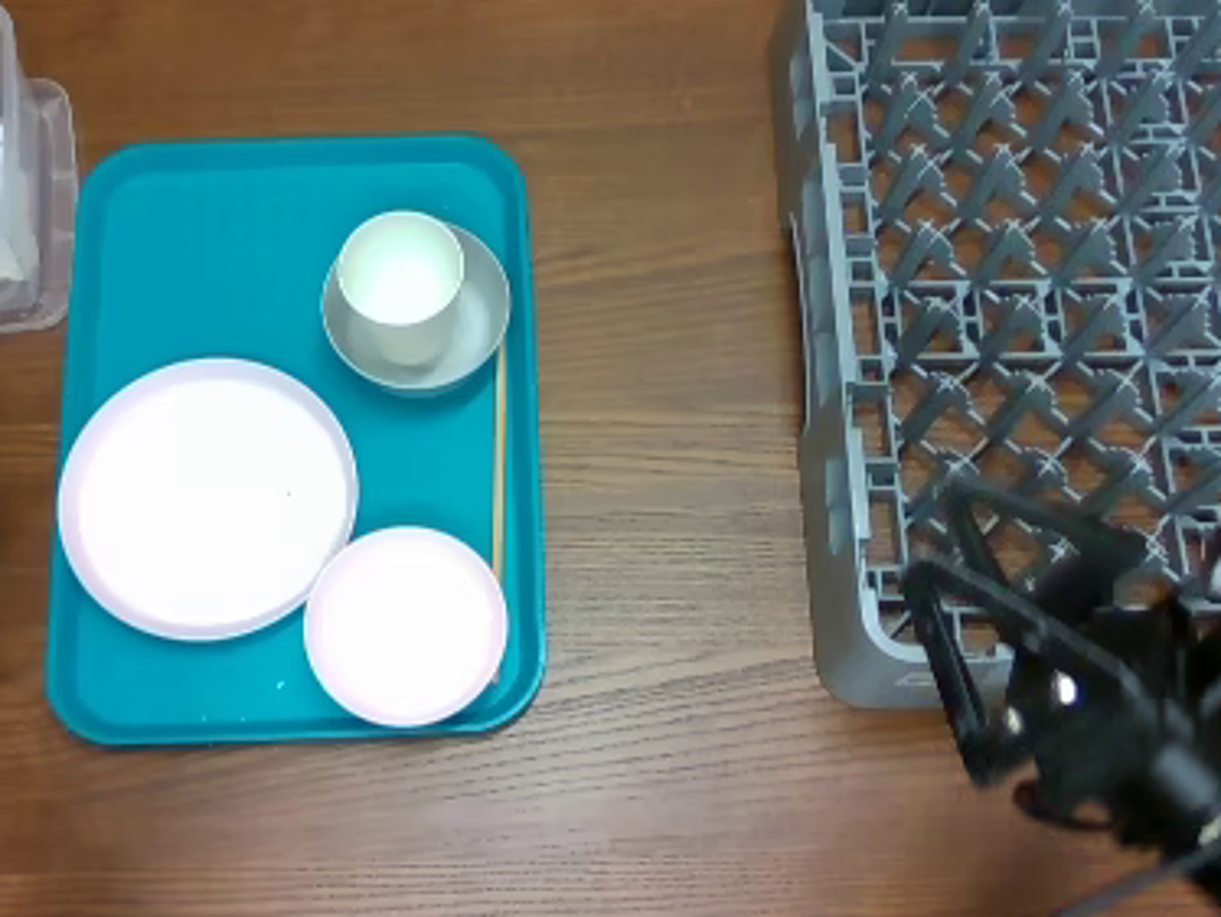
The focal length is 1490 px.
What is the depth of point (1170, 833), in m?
0.52
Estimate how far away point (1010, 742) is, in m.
0.50
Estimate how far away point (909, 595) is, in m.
0.51
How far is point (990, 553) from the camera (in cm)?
59.9
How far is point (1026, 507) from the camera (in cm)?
58.5
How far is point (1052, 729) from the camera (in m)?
0.48
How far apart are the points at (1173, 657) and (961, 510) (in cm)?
10.8
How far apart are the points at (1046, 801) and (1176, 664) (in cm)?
6.4
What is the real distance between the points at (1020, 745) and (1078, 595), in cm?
11.7
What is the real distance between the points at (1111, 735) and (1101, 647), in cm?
4.8
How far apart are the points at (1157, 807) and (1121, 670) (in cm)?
8.0
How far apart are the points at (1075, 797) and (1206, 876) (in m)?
0.07
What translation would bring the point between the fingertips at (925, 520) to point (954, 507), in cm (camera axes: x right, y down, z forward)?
2.4, -0.3, 4.1
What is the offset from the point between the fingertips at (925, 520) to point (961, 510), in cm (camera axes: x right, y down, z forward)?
2.6, -0.2, 4.1
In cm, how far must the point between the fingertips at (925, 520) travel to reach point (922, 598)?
5.3
